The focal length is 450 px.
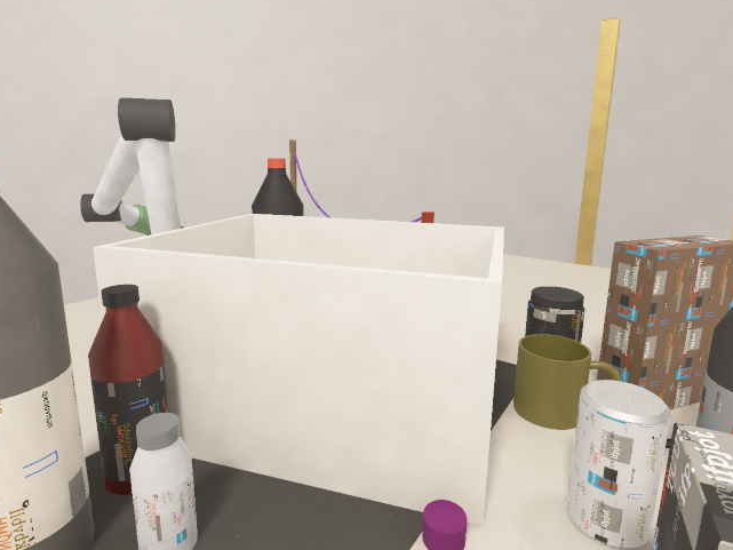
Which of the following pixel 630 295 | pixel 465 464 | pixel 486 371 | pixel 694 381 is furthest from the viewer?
pixel 694 381

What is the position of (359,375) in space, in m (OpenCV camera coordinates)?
(-0.006, 0.089, 0.400)

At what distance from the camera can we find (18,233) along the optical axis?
0.30 meters

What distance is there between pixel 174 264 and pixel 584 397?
1.276ft

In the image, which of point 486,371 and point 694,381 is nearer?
point 486,371

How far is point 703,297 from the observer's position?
0.56 meters

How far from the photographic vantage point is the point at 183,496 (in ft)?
1.18

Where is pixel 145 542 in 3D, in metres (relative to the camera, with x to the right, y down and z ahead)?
(-0.169, 0.205, 0.356)

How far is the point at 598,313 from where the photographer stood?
939mm

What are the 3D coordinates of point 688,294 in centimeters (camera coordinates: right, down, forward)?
(39.3, 2.4, 54.3)

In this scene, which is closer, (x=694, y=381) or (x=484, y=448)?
(x=484, y=448)

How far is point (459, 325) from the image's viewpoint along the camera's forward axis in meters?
0.36

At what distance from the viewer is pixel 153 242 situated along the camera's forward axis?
52.1 centimetres

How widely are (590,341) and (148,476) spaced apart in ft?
2.38

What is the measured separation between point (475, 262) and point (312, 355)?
31.6 centimetres

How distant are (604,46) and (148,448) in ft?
5.57

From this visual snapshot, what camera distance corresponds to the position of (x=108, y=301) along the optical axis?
40.1 centimetres

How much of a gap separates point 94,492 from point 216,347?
17.5 centimetres

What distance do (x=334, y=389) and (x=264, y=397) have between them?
0.07 meters

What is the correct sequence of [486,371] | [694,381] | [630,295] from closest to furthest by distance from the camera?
[486,371]
[630,295]
[694,381]

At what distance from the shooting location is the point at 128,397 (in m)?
0.41

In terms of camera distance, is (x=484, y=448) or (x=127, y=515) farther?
(x=127, y=515)

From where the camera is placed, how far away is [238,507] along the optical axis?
0.42 m
